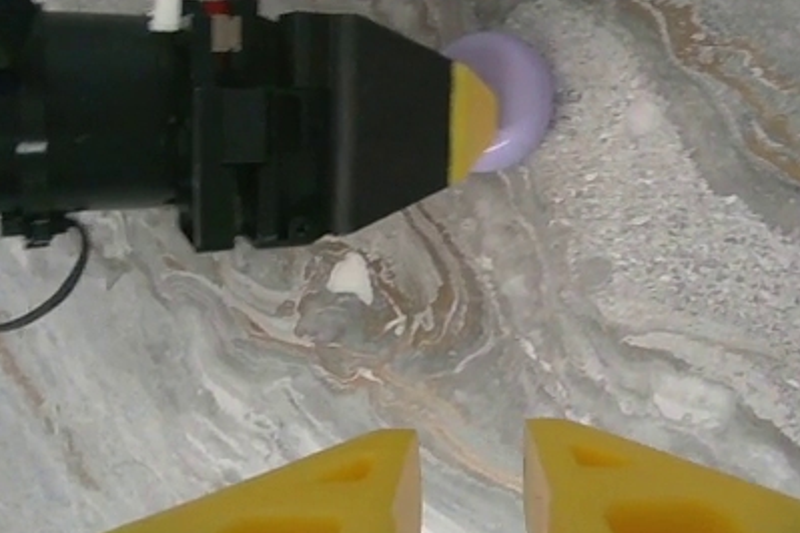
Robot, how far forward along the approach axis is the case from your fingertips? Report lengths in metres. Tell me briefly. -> Around 0.180 m to go.
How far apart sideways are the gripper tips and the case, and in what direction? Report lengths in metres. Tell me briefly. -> Something like 0.017 m to the right.
